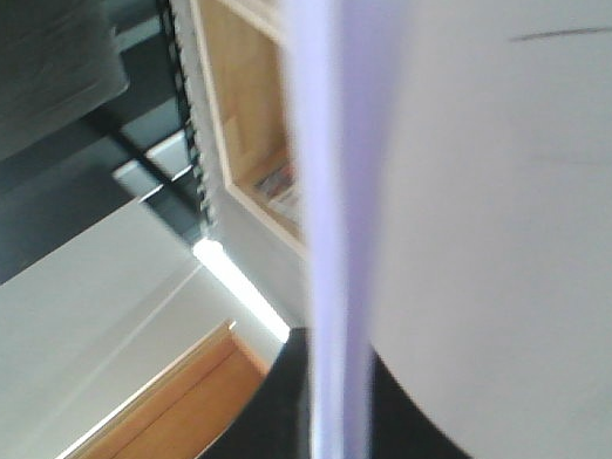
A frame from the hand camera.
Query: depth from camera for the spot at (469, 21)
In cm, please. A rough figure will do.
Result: Estimated at 30 cm.
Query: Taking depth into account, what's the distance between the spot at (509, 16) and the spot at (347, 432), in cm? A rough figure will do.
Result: Somewhere around 25 cm.
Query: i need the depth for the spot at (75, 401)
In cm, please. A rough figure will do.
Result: Somewhere near 182 cm.
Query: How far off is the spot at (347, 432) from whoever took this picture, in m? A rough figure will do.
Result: The depth is 0.10 m.
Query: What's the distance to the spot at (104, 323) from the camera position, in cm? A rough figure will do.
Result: Looks like 196 cm.
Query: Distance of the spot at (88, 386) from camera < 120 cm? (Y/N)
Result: N
